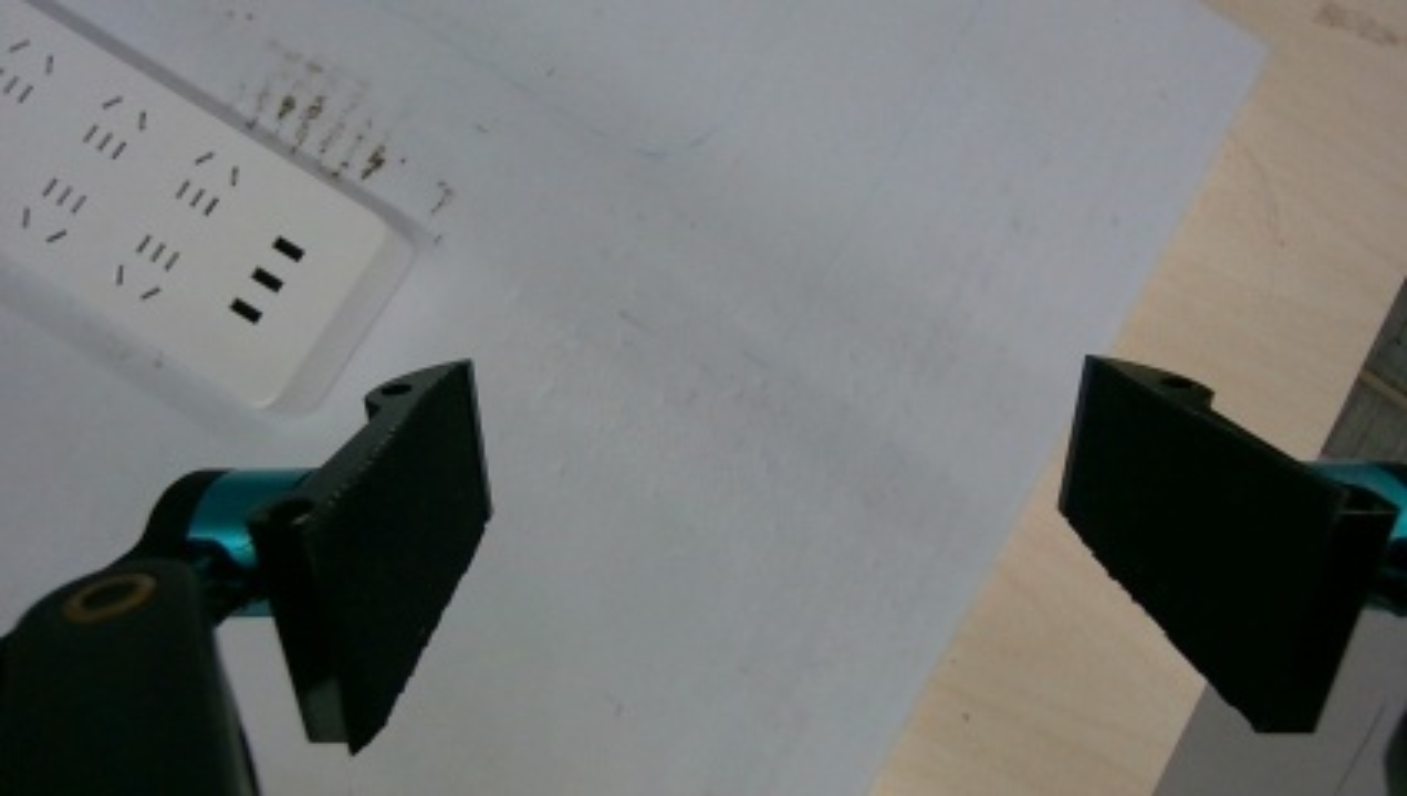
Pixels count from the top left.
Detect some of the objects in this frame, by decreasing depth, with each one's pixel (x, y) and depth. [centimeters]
white paper sheet: [778, 320]; 30.6 cm
white power strip: [207, 247]; 27.1 cm

